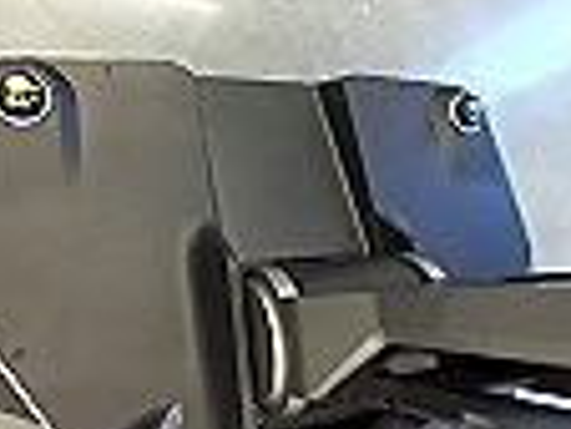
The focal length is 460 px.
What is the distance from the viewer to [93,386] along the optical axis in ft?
1.19

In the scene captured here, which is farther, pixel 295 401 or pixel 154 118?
pixel 154 118

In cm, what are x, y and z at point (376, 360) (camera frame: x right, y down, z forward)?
(6.2, 10.1, 32.0)

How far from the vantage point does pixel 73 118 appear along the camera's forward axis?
42.5 cm

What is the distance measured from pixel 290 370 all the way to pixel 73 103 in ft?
1.05

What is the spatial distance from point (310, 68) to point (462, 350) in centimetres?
77.0

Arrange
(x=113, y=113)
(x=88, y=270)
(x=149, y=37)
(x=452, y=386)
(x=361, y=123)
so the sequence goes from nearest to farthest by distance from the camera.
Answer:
(x=452, y=386), (x=88, y=270), (x=113, y=113), (x=361, y=123), (x=149, y=37)

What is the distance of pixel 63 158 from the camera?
412 millimetres

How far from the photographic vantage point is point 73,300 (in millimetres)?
379

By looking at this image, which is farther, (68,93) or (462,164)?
(462,164)

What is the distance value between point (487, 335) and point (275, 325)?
0.16m

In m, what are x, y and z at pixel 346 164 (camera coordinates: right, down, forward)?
(0.073, -0.062, 0.576)

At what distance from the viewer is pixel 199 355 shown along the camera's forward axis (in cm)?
39.6

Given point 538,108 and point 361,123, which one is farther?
point 538,108

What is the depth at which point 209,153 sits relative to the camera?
0.51 m

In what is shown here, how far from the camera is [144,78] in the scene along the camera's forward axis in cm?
47.0

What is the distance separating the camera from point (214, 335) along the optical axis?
1.302 feet

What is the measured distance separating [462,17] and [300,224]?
2.836ft

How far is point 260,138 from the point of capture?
0.55 meters

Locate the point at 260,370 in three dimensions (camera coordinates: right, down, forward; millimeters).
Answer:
(-21, 128, 373)

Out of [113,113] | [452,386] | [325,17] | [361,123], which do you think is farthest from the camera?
[325,17]

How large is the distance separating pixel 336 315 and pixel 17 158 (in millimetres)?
311

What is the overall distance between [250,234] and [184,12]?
0.54 metres
